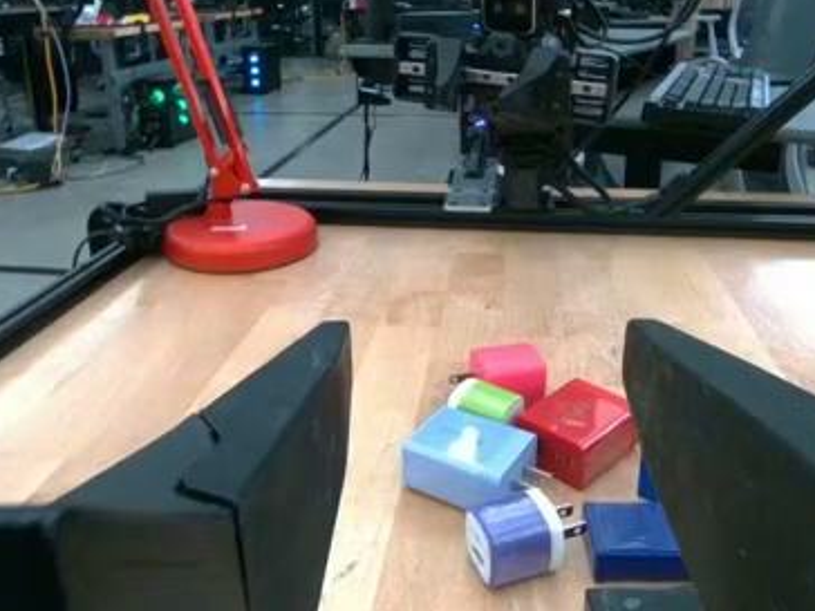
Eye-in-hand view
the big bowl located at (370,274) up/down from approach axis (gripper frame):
big bowl not visible
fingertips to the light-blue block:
265 millimetres
